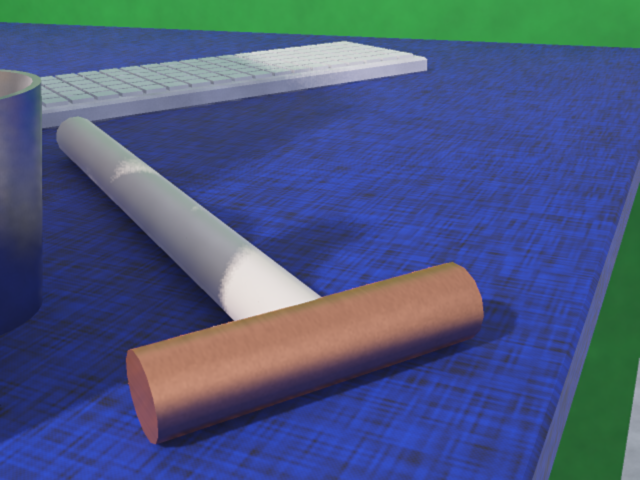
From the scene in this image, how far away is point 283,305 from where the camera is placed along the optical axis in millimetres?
240

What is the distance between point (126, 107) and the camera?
0.583 metres

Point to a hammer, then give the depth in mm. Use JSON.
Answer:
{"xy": [253, 284], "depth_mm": 256}

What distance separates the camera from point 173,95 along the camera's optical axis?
60.0 centimetres

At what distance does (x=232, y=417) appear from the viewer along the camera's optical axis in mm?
221

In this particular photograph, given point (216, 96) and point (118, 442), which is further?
point (216, 96)

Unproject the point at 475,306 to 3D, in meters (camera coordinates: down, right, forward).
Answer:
(0.021, 0.050, 0.251)

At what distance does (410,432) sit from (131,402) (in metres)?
0.084

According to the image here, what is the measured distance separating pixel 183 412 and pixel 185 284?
0.110 metres

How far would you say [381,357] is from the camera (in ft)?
0.778

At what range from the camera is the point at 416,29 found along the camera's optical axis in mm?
935

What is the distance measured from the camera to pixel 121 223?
14.87 inches

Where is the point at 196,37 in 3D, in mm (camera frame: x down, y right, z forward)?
(-259, -158, 996)

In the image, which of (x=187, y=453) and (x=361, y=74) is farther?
(x=361, y=74)

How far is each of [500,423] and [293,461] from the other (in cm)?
6.0

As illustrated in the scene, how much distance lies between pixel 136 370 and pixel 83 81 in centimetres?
47.6

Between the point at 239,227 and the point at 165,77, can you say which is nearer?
the point at 239,227

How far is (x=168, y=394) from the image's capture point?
204 mm
